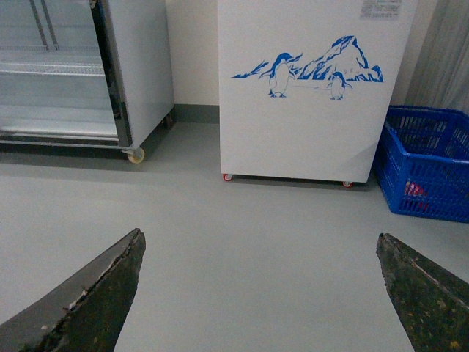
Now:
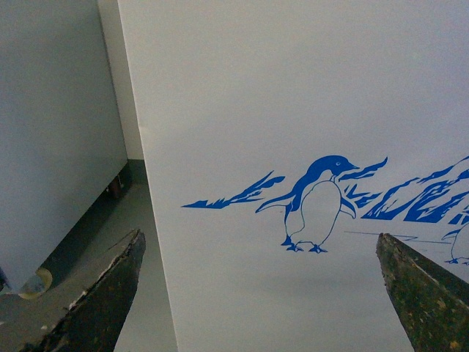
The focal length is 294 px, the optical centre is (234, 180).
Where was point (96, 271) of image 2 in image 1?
on the gripper
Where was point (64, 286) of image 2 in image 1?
on the gripper
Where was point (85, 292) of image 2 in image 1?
on the gripper
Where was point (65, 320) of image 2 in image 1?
on the gripper
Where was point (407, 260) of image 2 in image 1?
on the gripper
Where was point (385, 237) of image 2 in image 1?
on the gripper
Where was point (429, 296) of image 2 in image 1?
on the gripper
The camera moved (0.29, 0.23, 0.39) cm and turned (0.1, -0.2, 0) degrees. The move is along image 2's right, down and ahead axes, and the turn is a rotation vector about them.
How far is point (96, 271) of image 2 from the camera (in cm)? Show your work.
In image 1: it moves with the camera, so can't triangulate
Depth by eye ≈ 7.5 cm
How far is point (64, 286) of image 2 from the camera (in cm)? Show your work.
In image 1: it moves with the camera, so can't triangulate
Depth by eye ≈ 7.0 cm
